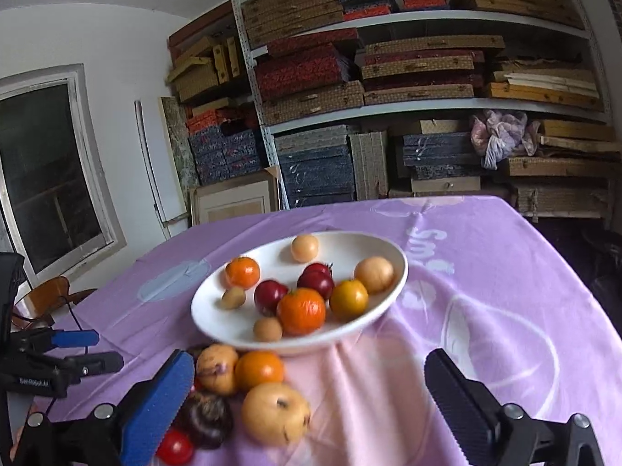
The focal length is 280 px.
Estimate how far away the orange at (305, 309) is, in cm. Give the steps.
Physical size ~ 4.6 cm
Endpoints: (280, 321), (324, 301)
Size in the image = sqrt((324 - 280)**2 + (321 - 301)**2) = 48 px
Depth = focal length * physical size / size in the image = 280 * 4.6 / 48 = 26.8 cm
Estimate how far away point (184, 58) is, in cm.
131.4
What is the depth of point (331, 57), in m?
0.991
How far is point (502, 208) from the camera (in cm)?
49.7
